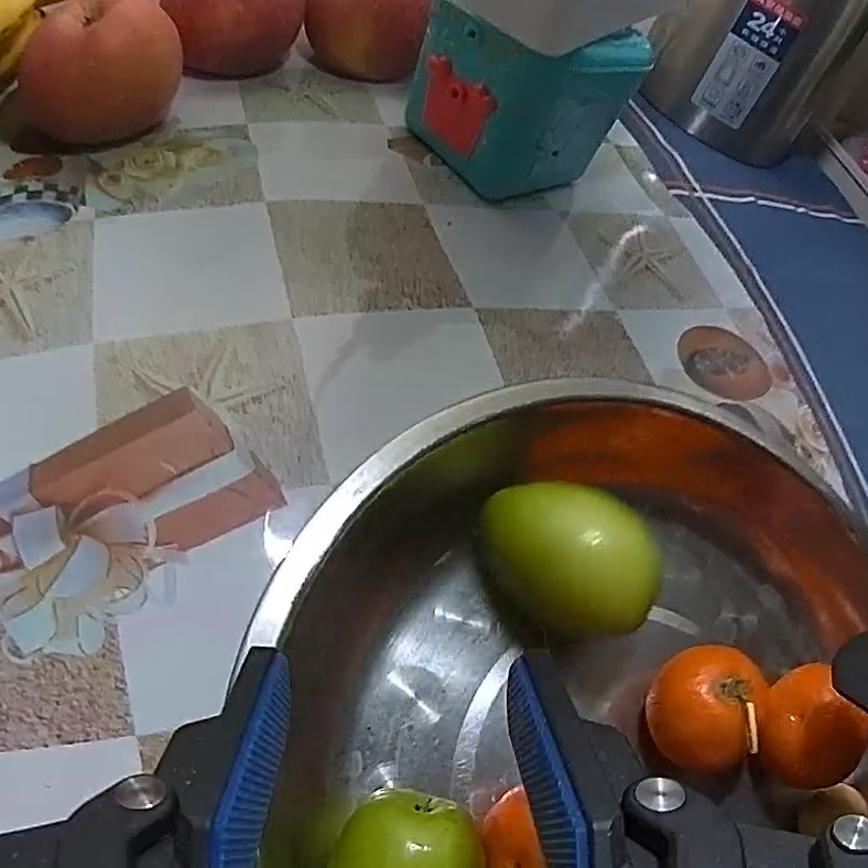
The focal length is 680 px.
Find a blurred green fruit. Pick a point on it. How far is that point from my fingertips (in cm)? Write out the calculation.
Where the fingertips would meet: pixel (390, 663), depth ≈ 13.1 cm
Blurred green fruit: pixel (570, 559), depth ≈ 17.3 cm
Ahead = object depth − fingertip depth = 17.3 − 13.1 = 4.2 cm
Right of the fingertips ≈ 4.7 cm
Down from the fingertips ≈ -1.6 cm
Distance = √(ahead² + right² + down²) = √(4.2² + 4.7² + (-1.6)²) = 6.5 cm
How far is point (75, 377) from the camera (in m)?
0.194
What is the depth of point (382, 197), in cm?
26.0
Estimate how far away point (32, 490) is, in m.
0.176
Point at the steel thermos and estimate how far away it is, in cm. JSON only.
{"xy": [800, 31], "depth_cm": 28.0}
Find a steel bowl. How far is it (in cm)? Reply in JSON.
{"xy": [348, 505], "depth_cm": 16.0}
